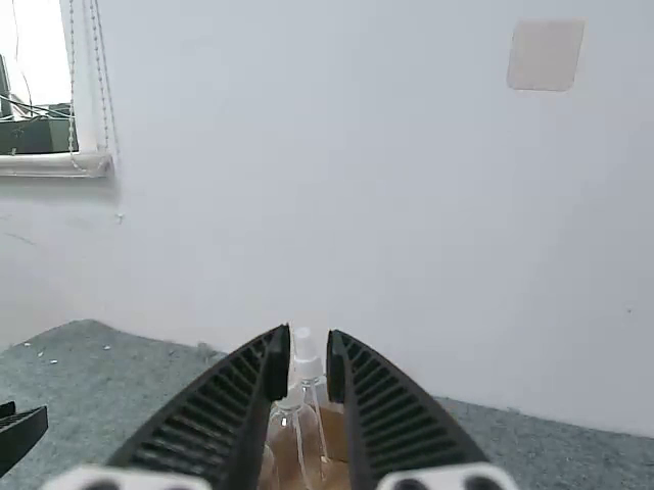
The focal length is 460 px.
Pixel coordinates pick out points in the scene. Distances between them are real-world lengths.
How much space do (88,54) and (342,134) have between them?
0.384 meters

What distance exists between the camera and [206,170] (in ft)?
1.913

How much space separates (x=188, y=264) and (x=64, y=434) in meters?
0.242

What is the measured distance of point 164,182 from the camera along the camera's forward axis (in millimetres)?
618

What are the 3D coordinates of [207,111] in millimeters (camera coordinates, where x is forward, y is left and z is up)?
(563, 157, 163)

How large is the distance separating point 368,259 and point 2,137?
0.652 m

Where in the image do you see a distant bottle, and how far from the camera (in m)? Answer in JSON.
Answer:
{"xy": [304, 359], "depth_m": 0.376}

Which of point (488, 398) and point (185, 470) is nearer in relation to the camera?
point (185, 470)

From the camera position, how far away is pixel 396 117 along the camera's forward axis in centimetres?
46.8

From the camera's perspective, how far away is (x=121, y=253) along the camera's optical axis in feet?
2.232

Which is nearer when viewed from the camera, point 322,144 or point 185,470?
point 185,470

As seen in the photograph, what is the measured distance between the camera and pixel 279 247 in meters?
0.563

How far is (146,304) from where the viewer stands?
68.3cm

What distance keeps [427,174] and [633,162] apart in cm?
17.5

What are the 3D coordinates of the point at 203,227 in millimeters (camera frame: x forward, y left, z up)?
(606, 175, 24)

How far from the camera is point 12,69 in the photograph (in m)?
0.770

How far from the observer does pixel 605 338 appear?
16.83 inches

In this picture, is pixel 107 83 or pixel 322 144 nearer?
pixel 322 144
